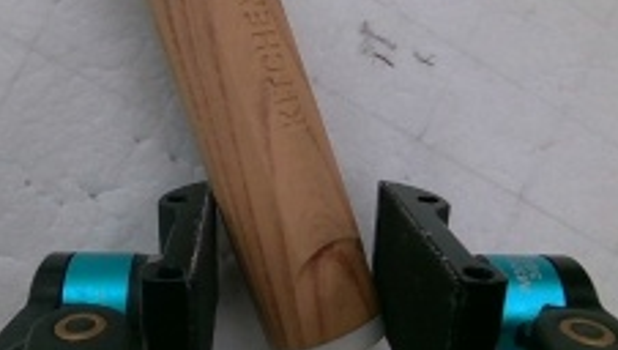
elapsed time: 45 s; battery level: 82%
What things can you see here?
A wood-grained handle, two black gripper jaws with shiny blue parts, and a whitish surface with a few dark marks.
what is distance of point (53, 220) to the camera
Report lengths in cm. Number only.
9.7
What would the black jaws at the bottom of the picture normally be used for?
Gripping and holding objects
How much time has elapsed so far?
45 seconds
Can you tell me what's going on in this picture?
A brown, wood-grained handle with lettering pressed into it lies between two black gripper jaws, over a pale, marked surface.
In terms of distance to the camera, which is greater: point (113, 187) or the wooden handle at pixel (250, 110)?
point (113, 187)
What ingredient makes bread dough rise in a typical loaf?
Yeast
